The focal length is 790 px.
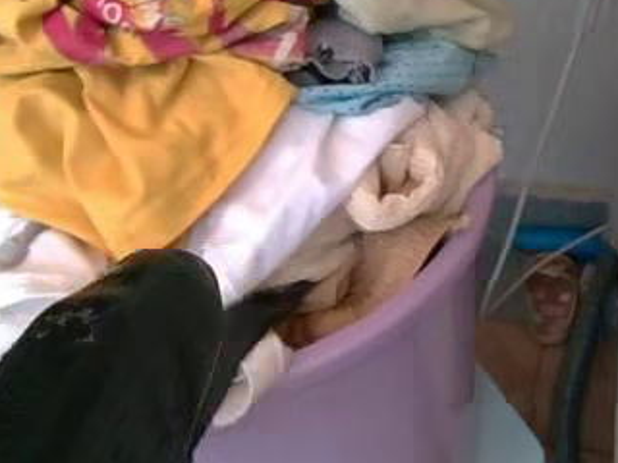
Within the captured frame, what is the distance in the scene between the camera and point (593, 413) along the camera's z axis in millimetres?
994

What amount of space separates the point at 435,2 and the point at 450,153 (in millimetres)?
88

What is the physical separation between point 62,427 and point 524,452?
27.21 inches

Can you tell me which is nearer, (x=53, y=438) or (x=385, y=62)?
(x=53, y=438)

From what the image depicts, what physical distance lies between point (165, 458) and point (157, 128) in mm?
335

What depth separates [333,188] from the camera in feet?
1.328

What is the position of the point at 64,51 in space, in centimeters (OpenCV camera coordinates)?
(-11.6, -8.7, 39.9)

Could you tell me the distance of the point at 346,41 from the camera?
42.3 cm

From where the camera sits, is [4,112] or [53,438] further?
[4,112]

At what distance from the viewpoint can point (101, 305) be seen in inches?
3.19

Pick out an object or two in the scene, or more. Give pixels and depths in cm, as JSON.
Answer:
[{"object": "grey hose", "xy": [568, 431], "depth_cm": 95.7}]

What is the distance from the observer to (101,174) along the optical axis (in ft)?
1.312

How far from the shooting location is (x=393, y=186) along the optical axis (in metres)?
0.417

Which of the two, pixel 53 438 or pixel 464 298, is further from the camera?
pixel 464 298

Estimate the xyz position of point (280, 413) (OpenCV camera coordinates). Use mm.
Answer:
(-13, 95, 411)

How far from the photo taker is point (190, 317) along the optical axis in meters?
0.096

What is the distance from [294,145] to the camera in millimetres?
407

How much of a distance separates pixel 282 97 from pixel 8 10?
0.136m
